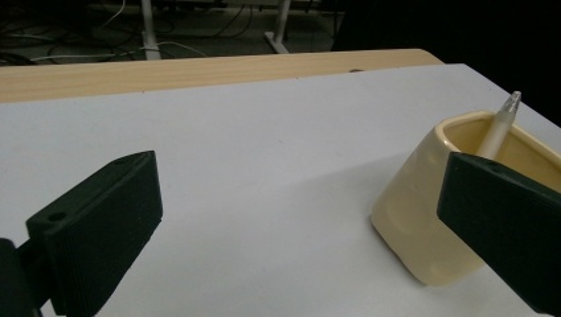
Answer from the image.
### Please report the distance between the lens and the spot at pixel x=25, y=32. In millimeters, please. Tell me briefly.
Depth: 1400 millimetres.

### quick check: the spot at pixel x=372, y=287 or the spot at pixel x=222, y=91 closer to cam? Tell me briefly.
The spot at pixel x=372, y=287 is closest.

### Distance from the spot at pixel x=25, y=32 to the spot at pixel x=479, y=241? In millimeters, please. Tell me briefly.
Around 1965 millimetres.

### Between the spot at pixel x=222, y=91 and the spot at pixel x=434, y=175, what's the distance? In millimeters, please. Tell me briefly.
Straight line: 254 millimetres.

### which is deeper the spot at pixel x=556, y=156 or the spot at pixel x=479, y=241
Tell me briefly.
My answer is the spot at pixel x=556, y=156.

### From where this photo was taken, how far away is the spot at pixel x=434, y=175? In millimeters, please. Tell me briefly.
Estimated at 189 millimetres.

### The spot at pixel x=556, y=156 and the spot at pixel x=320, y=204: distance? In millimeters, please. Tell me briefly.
My estimate is 173 millimetres.

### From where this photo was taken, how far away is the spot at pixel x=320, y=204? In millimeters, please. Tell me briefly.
The camera is 267 millimetres from the spot at pixel x=320, y=204.

